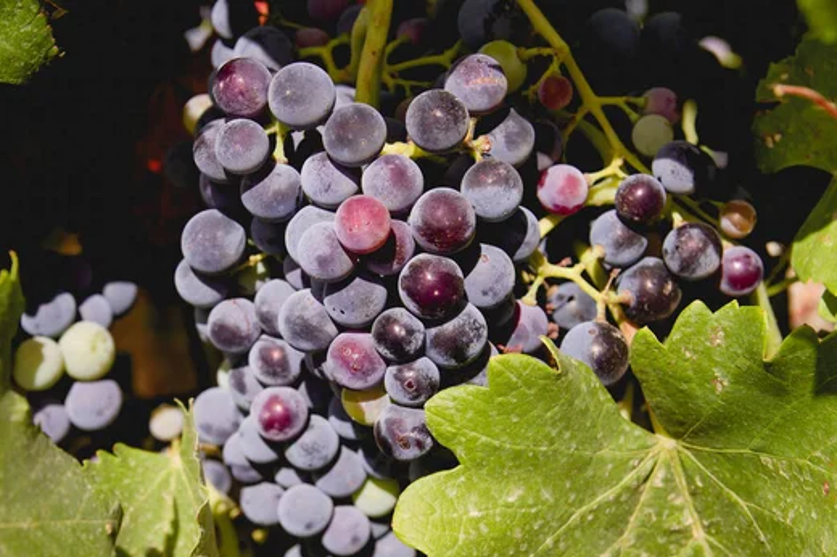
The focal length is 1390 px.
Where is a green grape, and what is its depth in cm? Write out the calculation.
Position in the image: (87, 350)
Opposite edges: (79, 322), (95, 379)
Size in pixels = √((95 − 79)² + (379 − 322)²) = 59 px
Actual size ≈ 1.4 cm
Distance = focal length × actual size ÷ size in pixels = 1390 × 1.4 ÷ 59 = 33.0 cm
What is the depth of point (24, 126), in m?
0.320
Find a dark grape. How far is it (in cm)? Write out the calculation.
Position in the image: (441, 221)
Opposite edges: (416, 202), (470, 242)
Size in pixels = √((470 − 416)² + (242 − 202)²) = 67 px
Actual size ≈ 1.4 cm
Distance = focal length × actual size ÷ size in pixels = 1390 × 1.4 ÷ 67 = 29.0 cm
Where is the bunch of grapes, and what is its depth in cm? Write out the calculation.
Position in the image: (71, 353)
Opposite edges: (61, 440), (82, 263)
Size in pixels = √((82 − 61)² + (440 − 263)²) = 178 px
Actual size ≈ 4.2 cm
Distance = focal length × actual size ÷ size in pixels = 1390 × 4.2 ÷ 178 = 32.8 cm
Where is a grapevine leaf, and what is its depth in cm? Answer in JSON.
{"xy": [163, 548], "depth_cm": 32.3}
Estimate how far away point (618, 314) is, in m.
0.302
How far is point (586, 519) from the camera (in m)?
0.297
